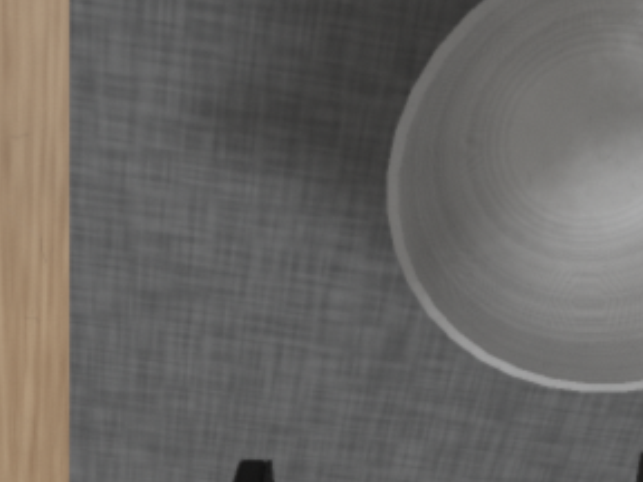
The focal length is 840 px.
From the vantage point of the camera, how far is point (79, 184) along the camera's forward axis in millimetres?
274

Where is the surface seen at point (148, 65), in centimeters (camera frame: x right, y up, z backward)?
(-5.2, 5.3, -25.6)

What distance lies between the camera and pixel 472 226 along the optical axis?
0.847ft

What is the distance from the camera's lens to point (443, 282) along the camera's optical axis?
0.245 metres

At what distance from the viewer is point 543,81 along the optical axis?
24.7 centimetres

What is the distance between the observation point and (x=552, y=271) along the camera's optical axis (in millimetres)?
266

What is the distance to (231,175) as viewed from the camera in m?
0.270

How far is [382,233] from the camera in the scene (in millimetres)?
276

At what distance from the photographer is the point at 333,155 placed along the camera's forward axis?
0.870 feet

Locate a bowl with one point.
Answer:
(639, 159)

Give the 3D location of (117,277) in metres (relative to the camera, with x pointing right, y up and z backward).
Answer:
(-0.069, -0.013, -0.289)
